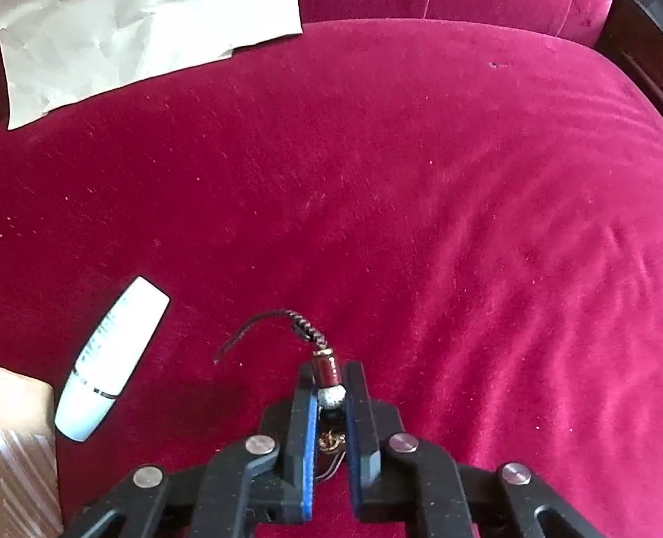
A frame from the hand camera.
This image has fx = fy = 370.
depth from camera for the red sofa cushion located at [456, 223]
approximately 7.4 in

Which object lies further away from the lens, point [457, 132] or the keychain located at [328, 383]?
point [457, 132]

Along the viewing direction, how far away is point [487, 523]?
approximately 2.2 in

